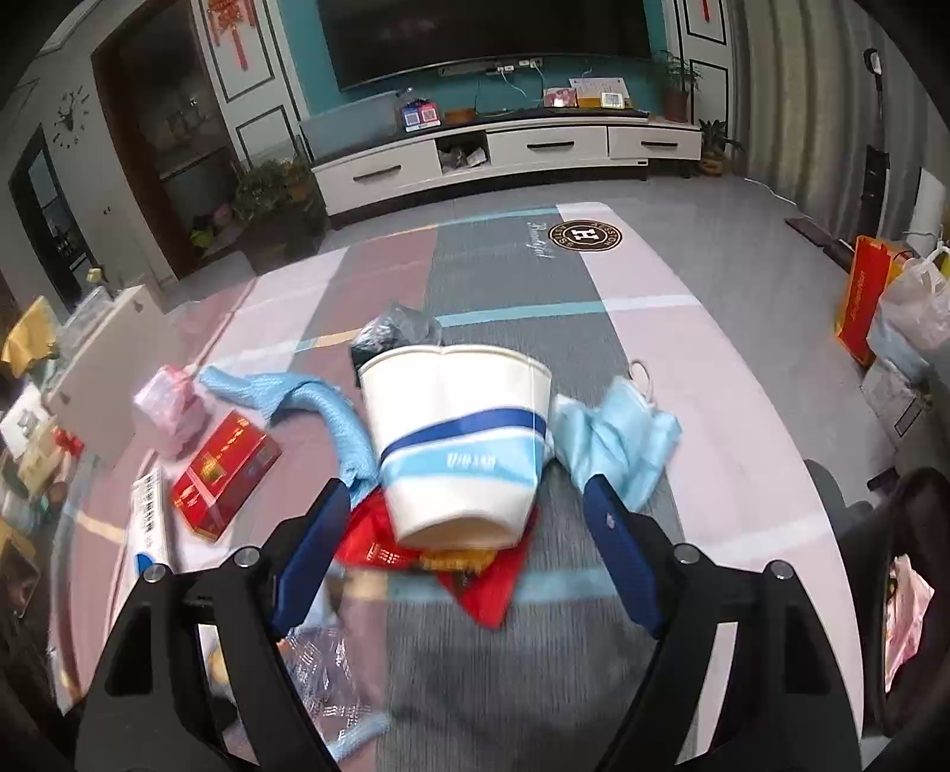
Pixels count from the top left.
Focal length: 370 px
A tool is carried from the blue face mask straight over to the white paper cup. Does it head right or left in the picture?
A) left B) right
A) left
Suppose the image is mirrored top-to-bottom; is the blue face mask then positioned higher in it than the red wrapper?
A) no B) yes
A) no
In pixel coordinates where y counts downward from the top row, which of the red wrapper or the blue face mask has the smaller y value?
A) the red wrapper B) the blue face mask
B) the blue face mask
